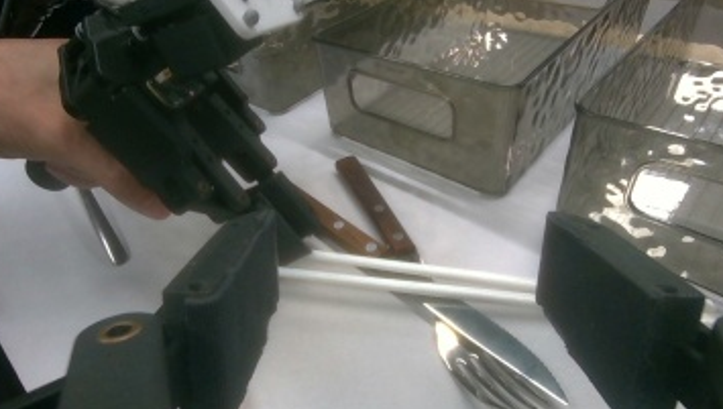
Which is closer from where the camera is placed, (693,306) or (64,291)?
(693,306)

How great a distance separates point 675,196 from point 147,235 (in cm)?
32.6

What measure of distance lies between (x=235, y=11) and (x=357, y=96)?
142 millimetres

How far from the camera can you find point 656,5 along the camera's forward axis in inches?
16.61

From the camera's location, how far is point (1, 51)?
18.7cm

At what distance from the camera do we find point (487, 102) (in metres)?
0.237

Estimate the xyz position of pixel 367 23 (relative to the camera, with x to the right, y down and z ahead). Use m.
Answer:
(0.005, -0.140, 0.344)

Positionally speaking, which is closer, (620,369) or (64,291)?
(620,369)

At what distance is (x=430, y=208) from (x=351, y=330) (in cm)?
9.7

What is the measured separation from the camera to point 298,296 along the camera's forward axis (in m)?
0.237

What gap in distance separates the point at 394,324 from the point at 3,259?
25.7 cm

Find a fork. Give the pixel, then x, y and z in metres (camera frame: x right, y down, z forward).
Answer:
(487, 379), at (0.053, 0.074, 0.184)

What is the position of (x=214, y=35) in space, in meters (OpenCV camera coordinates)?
(-0.057, -0.066, 0.173)

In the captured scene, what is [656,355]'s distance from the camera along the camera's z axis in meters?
0.067

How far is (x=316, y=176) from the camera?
0.315 meters

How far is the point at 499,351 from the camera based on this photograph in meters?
0.191

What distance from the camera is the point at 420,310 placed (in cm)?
22.2

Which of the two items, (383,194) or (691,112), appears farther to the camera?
(691,112)
